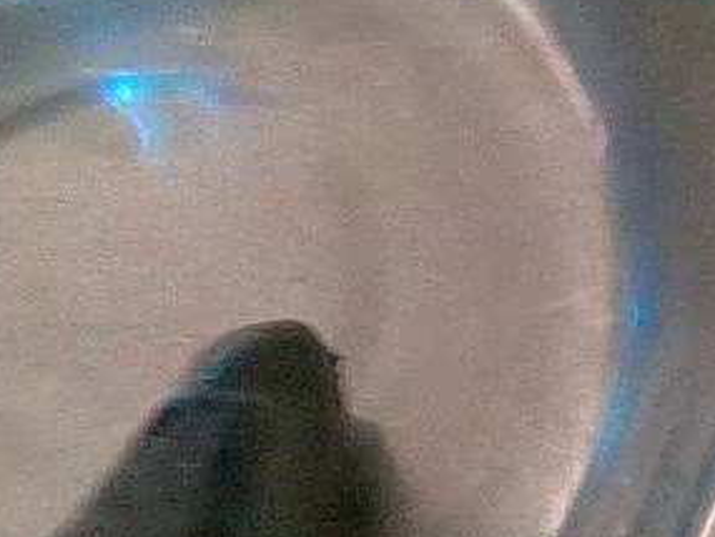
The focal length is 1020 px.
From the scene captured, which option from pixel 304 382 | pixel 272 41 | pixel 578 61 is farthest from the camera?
pixel 272 41

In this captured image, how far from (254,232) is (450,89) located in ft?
0.101

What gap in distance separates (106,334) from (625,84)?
69 millimetres

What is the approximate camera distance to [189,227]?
0.437ft

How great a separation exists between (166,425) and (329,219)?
0.052m

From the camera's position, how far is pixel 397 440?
0.352 ft

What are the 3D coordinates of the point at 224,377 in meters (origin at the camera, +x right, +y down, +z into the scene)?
(-0.011, 0.010, 0.090)

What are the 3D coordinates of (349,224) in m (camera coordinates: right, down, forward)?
(-0.001, -0.005, 0.127)

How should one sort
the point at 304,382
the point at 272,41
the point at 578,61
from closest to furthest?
1. the point at 304,382
2. the point at 578,61
3. the point at 272,41

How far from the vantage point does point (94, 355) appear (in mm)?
126

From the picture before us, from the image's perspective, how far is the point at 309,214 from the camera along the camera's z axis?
0.129 metres

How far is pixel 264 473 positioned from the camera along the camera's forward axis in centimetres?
7.7

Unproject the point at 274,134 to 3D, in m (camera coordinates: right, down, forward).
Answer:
(-0.011, -0.018, 0.138)

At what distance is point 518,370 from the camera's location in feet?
0.352

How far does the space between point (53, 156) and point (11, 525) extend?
0.054 metres

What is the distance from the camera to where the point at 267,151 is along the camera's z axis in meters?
0.137

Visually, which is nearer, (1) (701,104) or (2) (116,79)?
(1) (701,104)

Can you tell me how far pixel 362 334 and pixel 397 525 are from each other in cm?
2.5

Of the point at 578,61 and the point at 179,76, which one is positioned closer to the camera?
the point at 578,61

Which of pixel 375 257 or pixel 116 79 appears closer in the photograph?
pixel 375 257

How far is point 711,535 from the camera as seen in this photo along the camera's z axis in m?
0.064

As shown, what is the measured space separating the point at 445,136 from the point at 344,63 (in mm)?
20

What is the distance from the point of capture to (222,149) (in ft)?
0.457
